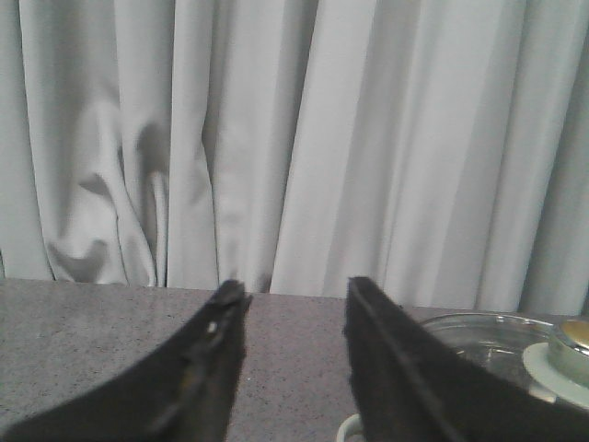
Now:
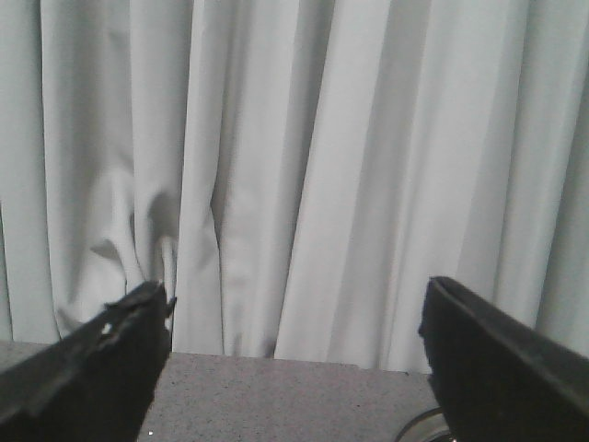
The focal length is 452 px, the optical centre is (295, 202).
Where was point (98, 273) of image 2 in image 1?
[87, 209]
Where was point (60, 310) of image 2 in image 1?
[50, 245]
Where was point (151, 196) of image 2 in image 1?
[139, 129]
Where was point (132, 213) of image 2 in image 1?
[119, 147]
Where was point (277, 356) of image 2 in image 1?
[273, 289]
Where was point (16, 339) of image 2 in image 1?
[8, 274]
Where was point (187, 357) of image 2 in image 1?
[182, 292]
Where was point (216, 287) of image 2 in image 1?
[210, 223]
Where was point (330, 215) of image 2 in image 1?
[327, 149]
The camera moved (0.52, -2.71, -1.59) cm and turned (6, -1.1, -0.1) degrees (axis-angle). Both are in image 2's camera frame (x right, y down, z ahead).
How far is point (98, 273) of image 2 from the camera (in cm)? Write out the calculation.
Same point in image 1: (87, 209)
Lens distortion: small
With the camera's turn undone = (87, 209) rotated by (-6, 1.1, 0.1) degrees = (96, 256)
Parallax in y = 256 - 273 = -17 px
Pixels from centre = 256 - 202 = 54 px
Depth = (focal length · move down - pixels from centre · move ahead) / parallax = (452 · (-2.71) - 54 · (-1.59)) / (-17) = (-1224.92 - (-85.86)) / (-17) = -1139.06 / (-17) = 67.0 cm
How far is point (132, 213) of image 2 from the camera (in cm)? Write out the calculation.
Same point in image 1: (119, 147)
Lens distortion: small
With the camera's turn undone = (119, 147) rotated by (-6, 1.1, 0.1) degrees = (130, 195)
Parallax in y = 195 - 213 = -18 px
Pixels from centre = 195 - 202 = -7 px
Depth = (focal length · move down - pixels from centre · move ahead) / parallax = (452 · (-2.71) - (-7) · (-1.59)) / (-18) = (-1224.92 - 11.13) / (-18) = -1236.05 / (-18) = 68.7 cm
